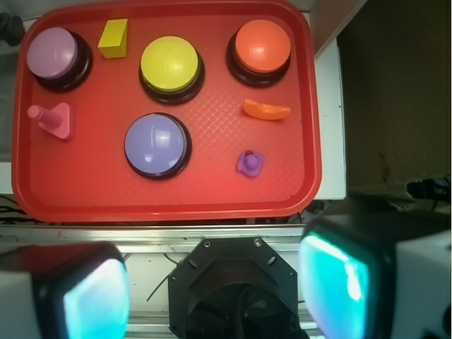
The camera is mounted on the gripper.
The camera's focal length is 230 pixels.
Query: Find the true width of the purple button at [157, 145]. (in inches) Return JSON.
Result: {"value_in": 3.2}
Query: How far back from the lens is the duck at [251, 162], in inches? Return JSON.
Result: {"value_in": 11.2}
Query: Estimate depth: the purple button at [157, 145]. (in inches) Return JSON.
Result: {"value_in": 11.1}
